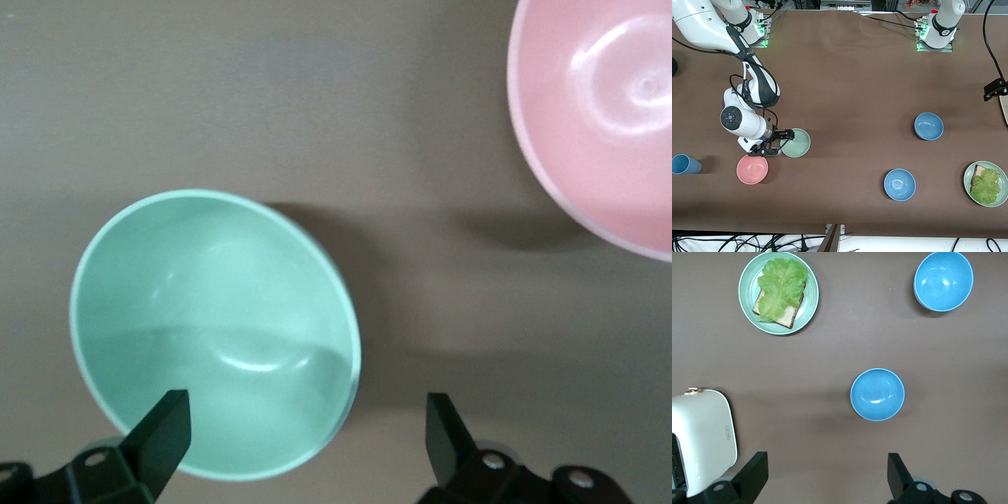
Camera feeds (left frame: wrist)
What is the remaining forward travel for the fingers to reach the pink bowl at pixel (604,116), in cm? ~1.4 cm
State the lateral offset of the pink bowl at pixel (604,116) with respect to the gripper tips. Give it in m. right by 0.120 m
